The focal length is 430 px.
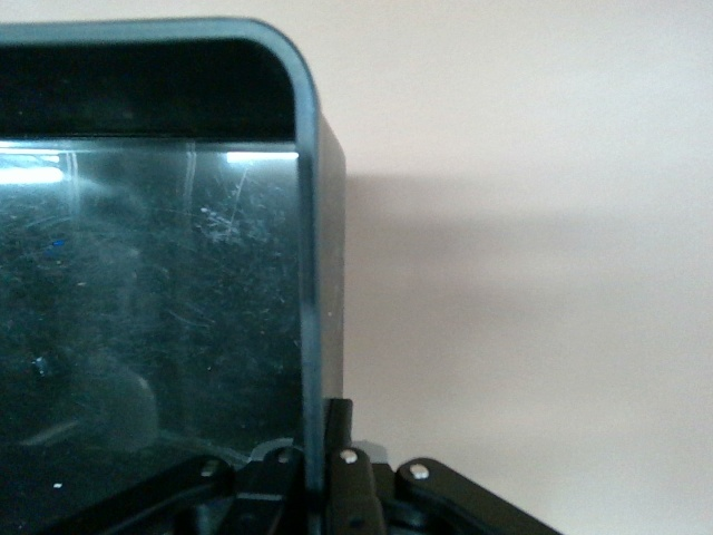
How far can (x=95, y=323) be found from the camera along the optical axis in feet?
0.783

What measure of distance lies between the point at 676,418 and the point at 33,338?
476 millimetres

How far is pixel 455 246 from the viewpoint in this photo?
0.323 metres

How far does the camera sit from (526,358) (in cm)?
34.3

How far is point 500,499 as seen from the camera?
0.328 feet

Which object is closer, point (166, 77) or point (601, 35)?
point (166, 77)

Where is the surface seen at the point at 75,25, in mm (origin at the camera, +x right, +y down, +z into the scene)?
(-58, -50, 87)

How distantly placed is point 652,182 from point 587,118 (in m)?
0.072

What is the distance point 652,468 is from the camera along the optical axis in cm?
36.9

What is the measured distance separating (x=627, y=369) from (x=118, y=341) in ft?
1.226

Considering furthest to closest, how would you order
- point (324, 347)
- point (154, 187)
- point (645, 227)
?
1. point (645, 227)
2. point (154, 187)
3. point (324, 347)

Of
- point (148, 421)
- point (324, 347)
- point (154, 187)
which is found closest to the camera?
point (324, 347)

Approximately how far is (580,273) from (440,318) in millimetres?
115

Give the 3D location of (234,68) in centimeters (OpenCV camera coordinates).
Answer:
(-3.0, -4.8, 10.3)

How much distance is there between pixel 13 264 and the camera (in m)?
0.234

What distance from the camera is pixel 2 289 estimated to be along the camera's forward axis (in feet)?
0.777

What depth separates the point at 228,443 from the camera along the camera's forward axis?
24.5 cm

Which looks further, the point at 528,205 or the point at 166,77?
the point at 528,205

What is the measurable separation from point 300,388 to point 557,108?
0.262 m

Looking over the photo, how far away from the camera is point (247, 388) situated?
0.790 ft

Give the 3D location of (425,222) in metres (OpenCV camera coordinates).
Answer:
(0.048, -0.034, 0.318)

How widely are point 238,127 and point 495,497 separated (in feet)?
0.557

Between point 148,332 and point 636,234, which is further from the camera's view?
point 636,234
